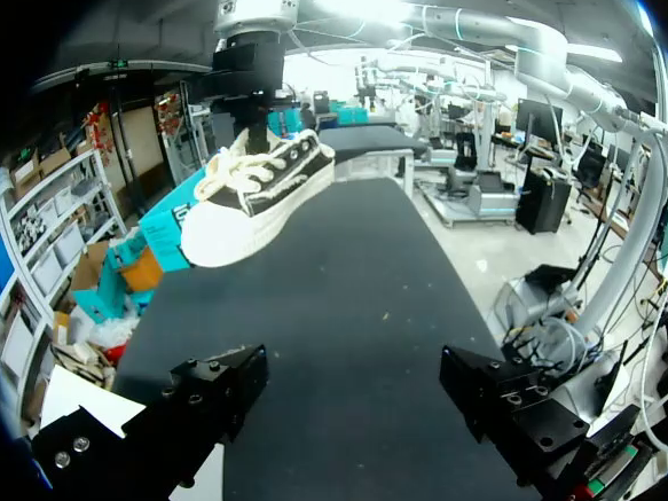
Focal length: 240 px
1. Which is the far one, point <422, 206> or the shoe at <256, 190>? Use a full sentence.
Between point <422, 206> and the shoe at <256, 190>, the greater distance from the camera belongs to point <422, 206>.
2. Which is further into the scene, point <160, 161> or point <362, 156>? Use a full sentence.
Depth comparison of point <160, 161> and point <362, 156>: the farther is point <160, 161>.
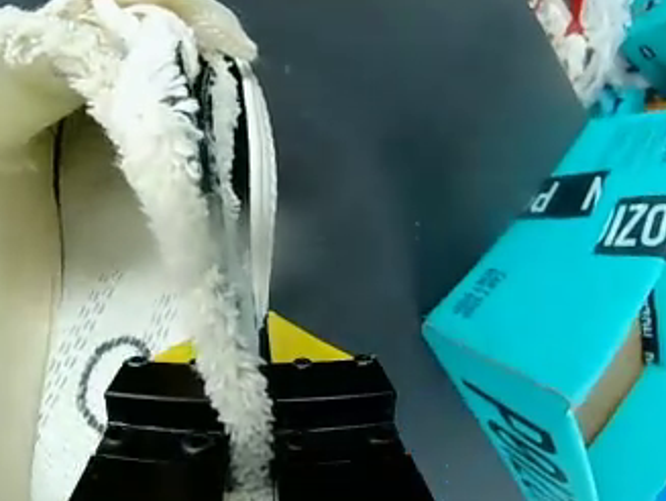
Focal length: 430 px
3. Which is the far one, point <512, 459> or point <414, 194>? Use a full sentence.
Between point <512, 459> and point <414, 194>, the greater distance from the camera belongs to point <512, 459>.
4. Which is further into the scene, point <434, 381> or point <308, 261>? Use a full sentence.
Depth comparison of point <434, 381> and point <308, 261>: the farther is point <434, 381>.
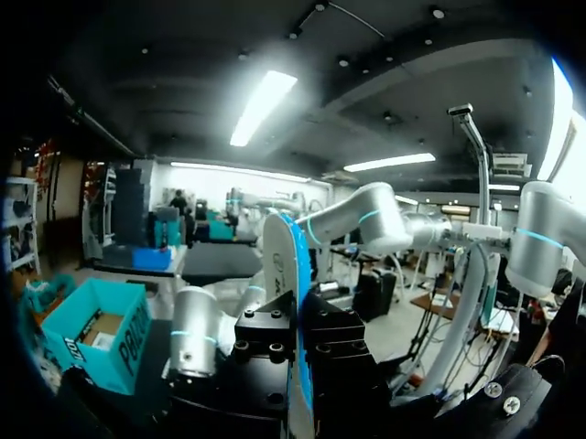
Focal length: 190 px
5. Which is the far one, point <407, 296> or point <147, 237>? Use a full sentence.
Between point <407, 296> and point <147, 237>, the greater distance from the camera belongs to point <407, 296>.
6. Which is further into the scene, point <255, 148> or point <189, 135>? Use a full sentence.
Depth comparison of point <255, 148> and point <189, 135>: the farther is point <255, 148>.
